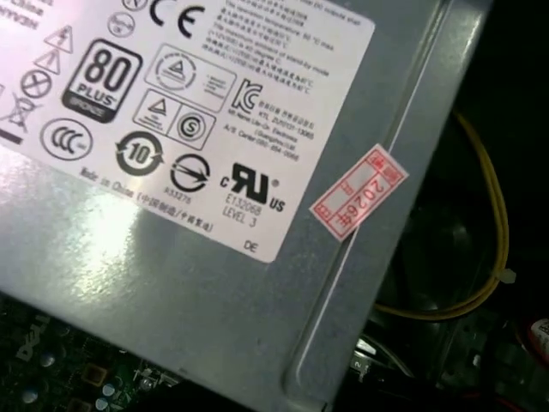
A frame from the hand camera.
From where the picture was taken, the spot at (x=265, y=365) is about 4.9 centimetres away.
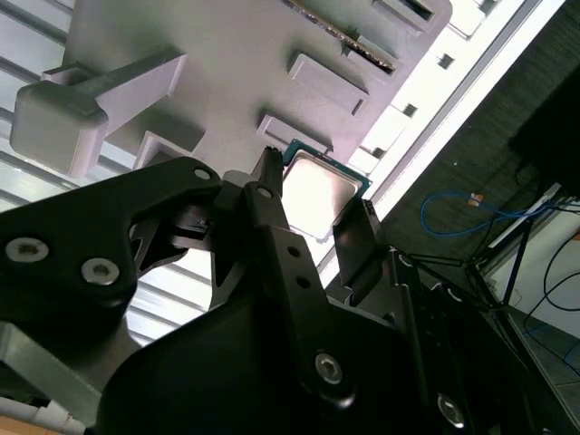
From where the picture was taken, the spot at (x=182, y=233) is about 10.8 centimetres away.
